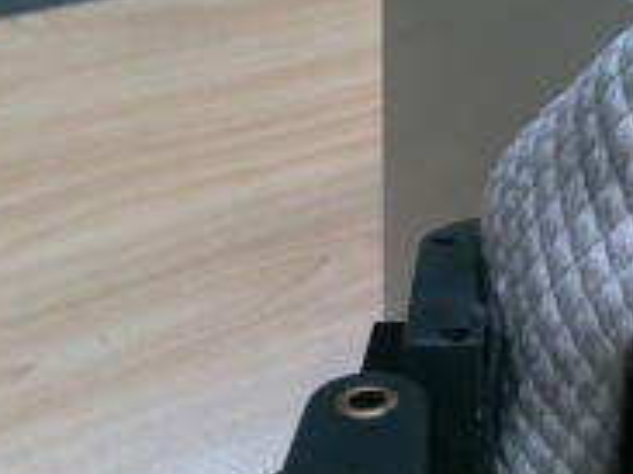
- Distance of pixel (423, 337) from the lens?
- Maybe 0.077 metres.
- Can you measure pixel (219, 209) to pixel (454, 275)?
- Roughly 0.207 metres.
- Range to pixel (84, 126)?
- 0.317 metres, roughly.
